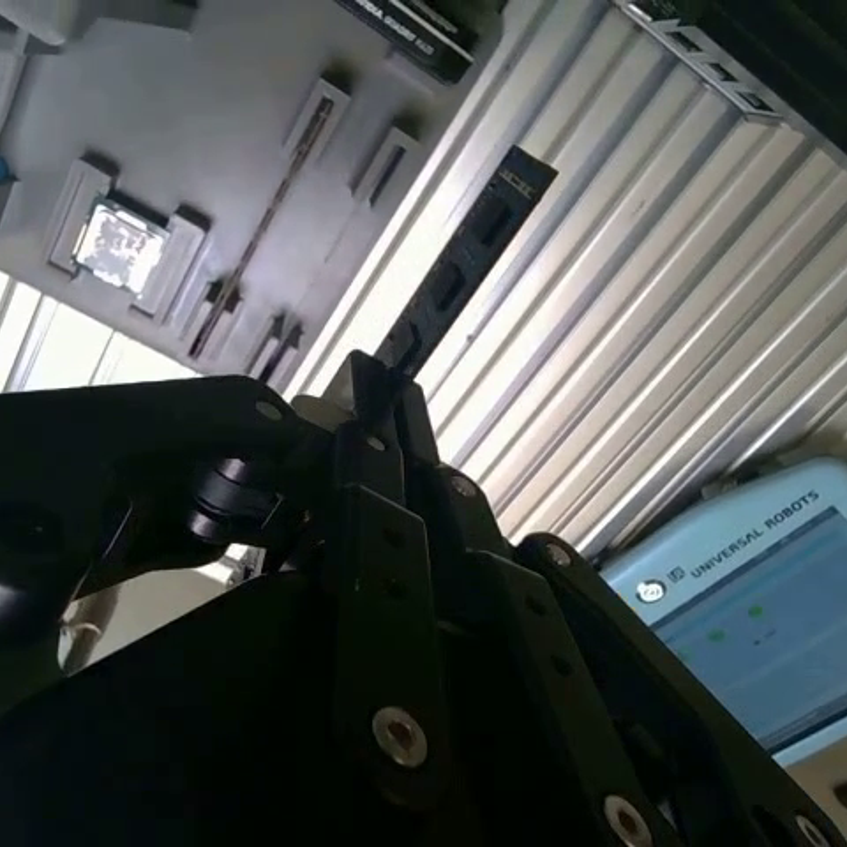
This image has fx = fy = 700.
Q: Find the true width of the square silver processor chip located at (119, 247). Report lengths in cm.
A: 3.7 centimeters
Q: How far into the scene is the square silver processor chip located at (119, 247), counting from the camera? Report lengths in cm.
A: 32.4 centimeters
